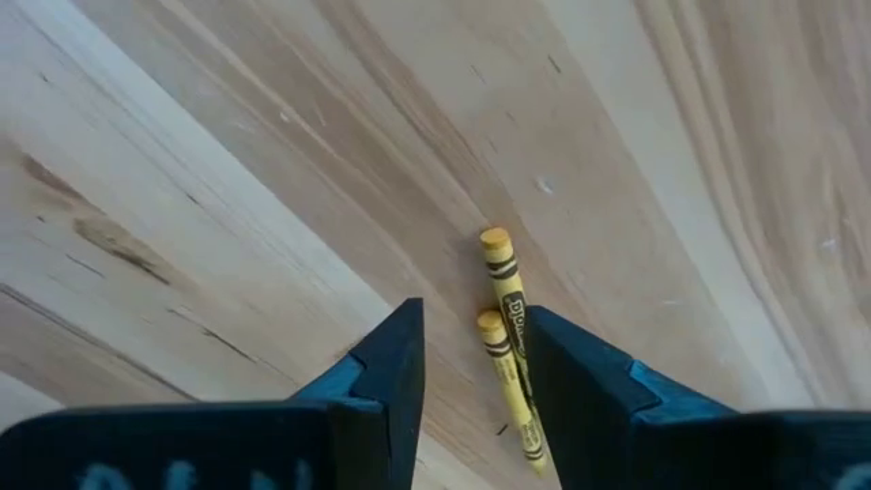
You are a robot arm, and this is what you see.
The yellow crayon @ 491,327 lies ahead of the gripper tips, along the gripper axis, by 34 millimeters.
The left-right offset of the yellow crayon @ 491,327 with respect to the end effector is 6 millimeters to the right.
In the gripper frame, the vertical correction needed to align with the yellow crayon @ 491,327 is 22 millimeters down.
